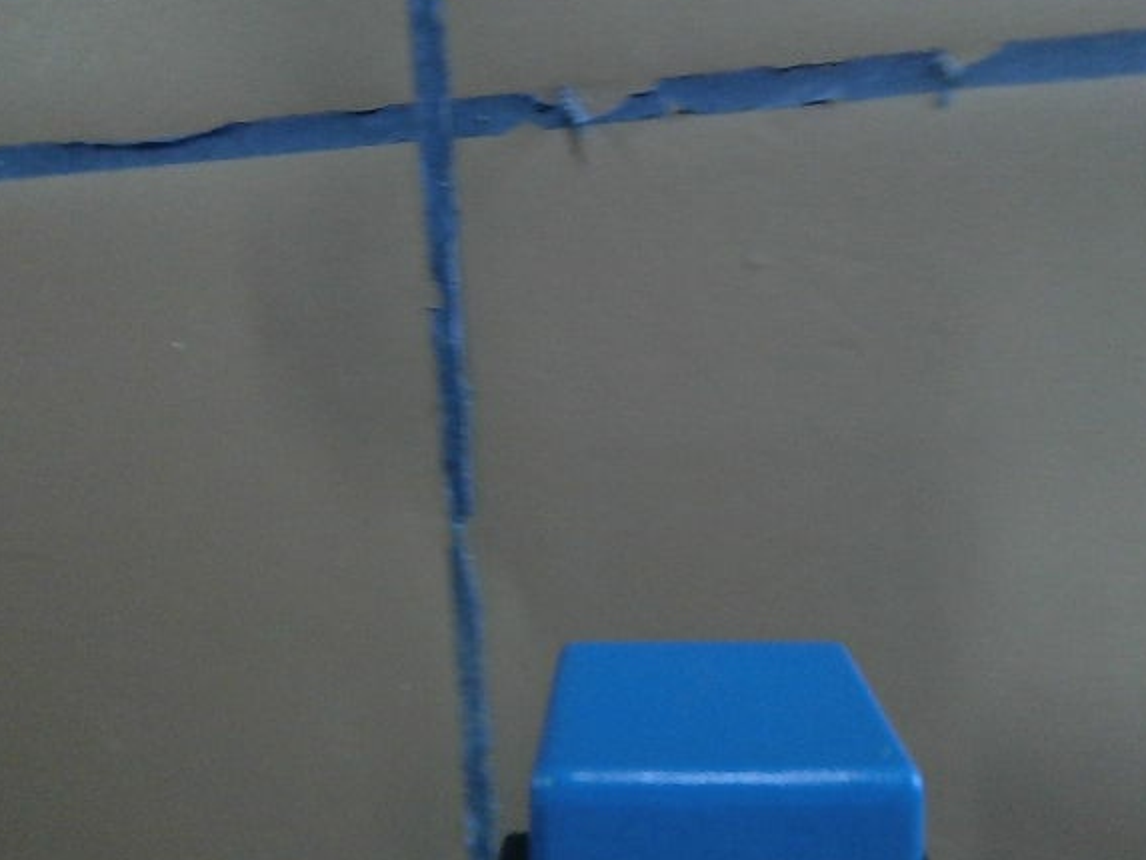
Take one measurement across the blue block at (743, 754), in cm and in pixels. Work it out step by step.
Actual span ≈ 4.4 cm
Opposite edges: (541, 754), (907, 754)
Span in the image = 907 - 541 = 366 px
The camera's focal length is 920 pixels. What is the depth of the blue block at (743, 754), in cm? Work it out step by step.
Distance from the camera = focal length * actual span / span in the image = 920 * 4.4 / 366 = 11.1 cm
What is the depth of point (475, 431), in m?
0.243
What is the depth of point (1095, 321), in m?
0.210
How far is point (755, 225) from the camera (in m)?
0.225
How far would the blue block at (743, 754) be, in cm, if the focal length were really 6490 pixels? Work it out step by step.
Distance from the camera = focal length * actual span / span in the image = 6490 * 4.4 / 366 = 78.0 cm
